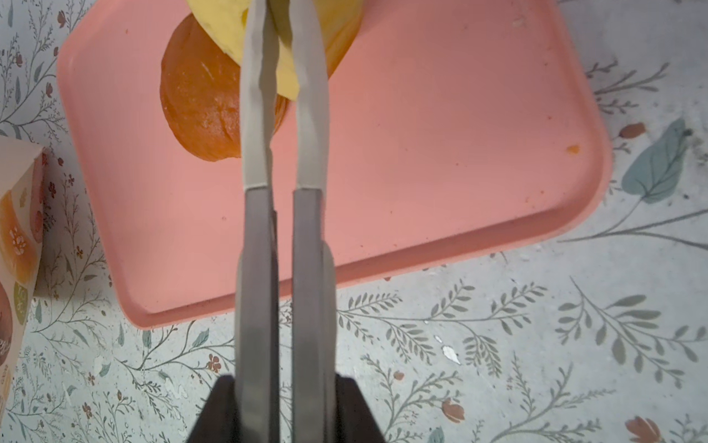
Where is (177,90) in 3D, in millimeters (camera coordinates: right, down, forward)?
(-108, -75, 207)

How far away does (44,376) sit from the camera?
45.2 centimetres

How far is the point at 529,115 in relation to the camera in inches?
7.43

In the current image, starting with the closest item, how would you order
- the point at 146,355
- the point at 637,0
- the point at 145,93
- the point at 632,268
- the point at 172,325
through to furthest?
1. the point at 637,0
2. the point at 632,268
3. the point at 145,93
4. the point at 172,325
5. the point at 146,355

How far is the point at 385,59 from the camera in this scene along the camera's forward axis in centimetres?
20.7

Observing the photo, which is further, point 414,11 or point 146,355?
point 146,355

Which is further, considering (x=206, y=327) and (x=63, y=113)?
(x=63, y=113)

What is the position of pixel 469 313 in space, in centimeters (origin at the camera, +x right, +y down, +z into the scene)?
(5.9, 4.5, 22.1)

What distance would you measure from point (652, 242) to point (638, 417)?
76 millimetres

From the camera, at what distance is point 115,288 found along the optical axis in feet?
1.08

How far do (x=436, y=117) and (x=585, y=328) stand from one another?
11.7 centimetres

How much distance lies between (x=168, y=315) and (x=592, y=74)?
330mm

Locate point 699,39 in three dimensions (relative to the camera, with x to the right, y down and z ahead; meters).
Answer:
(0.132, -0.068, 0.166)

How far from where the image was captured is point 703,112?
0.559 ft

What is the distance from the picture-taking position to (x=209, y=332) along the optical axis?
30.7cm

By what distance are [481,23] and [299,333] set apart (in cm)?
17.1

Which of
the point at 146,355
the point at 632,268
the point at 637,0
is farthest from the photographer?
the point at 146,355

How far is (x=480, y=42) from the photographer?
18.9cm

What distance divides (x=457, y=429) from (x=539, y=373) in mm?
56

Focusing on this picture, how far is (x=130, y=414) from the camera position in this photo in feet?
1.24

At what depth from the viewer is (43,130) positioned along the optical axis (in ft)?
1.19

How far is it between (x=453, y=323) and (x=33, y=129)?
1.572 ft

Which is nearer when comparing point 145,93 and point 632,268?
point 632,268
